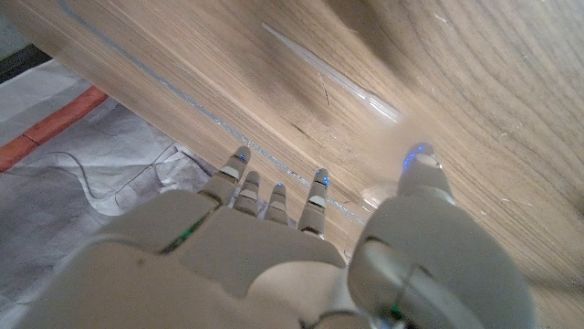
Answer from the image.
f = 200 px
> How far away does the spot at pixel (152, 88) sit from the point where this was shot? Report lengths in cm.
38.1 centimetres
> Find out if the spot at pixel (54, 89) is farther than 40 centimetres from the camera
Yes
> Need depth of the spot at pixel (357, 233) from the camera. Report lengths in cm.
49.6 centimetres
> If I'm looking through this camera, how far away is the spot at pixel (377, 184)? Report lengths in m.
0.300 metres
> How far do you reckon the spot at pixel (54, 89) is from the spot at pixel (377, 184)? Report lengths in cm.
75.2 centimetres
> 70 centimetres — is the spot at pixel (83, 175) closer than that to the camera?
Yes
